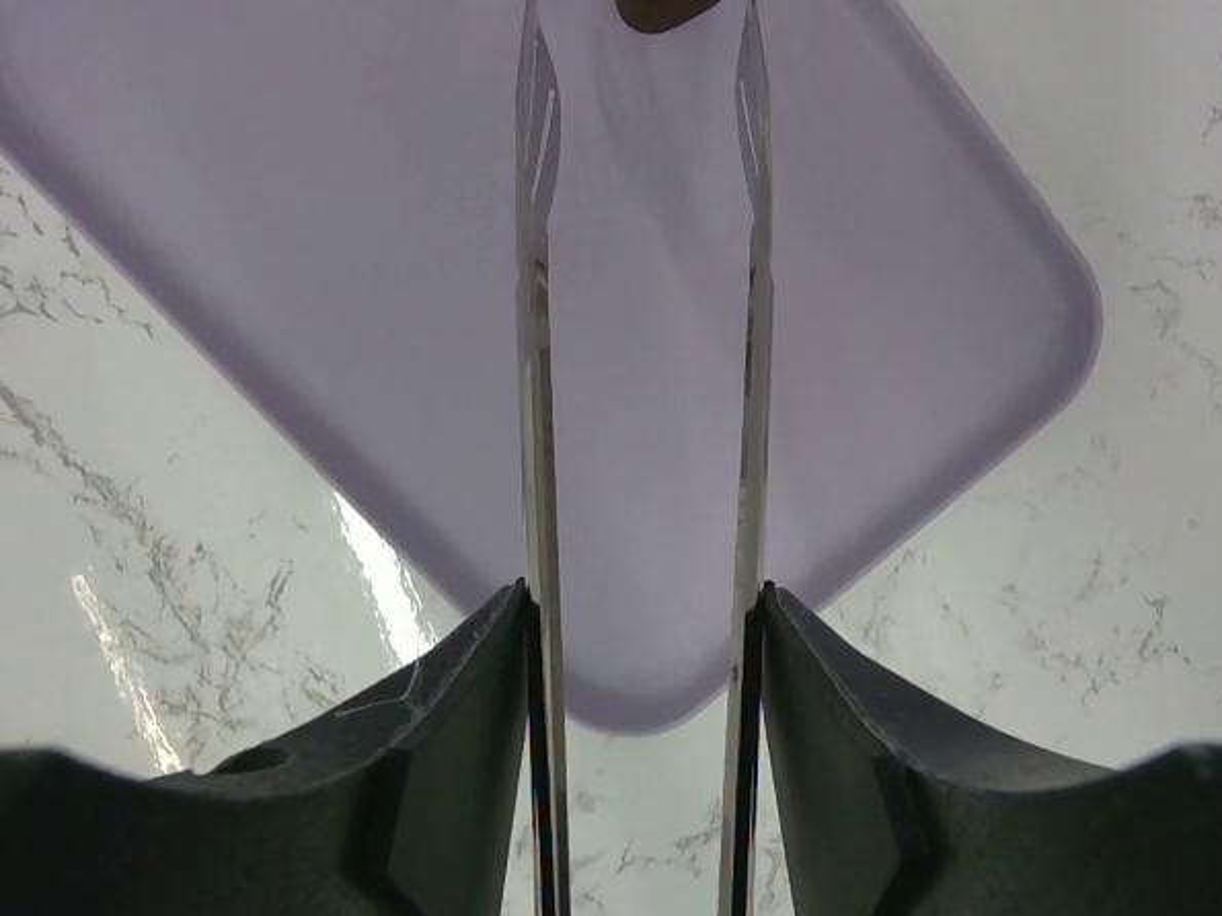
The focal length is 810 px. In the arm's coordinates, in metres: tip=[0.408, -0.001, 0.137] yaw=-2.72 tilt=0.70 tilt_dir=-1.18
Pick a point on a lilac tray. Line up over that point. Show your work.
Lilac tray: at (290, 165)
Where the gripper would land: (636, 500)
Error right in the picture ≈ -0.104 m
Error up in the picture ≈ 0.106 m
Picture right, in the arm's axes = (cos(yaw), sin(yaw)) = (cos(-2.72), sin(-2.72)) = (-0.912, -0.409)
Picture up, in the arm's axes = (-sin(yaw), cos(yaw)) = (0.409, -0.912)
Move = error right · picture right + error up · picture up = -0.104 · (-0.912, -0.409) + 0.106 · (0.409, -0.912) = (0.138, -0.054) m
New position = tip + move = (0.408, -0.001) + (0.138, -0.054) = (0.546, -0.055) m
Distance to move = √(0.138² + (-0.054)²) = 0.148 m
Lined up to begin with (within 0.02 m)? 0.148 ≥ 0.02, so no
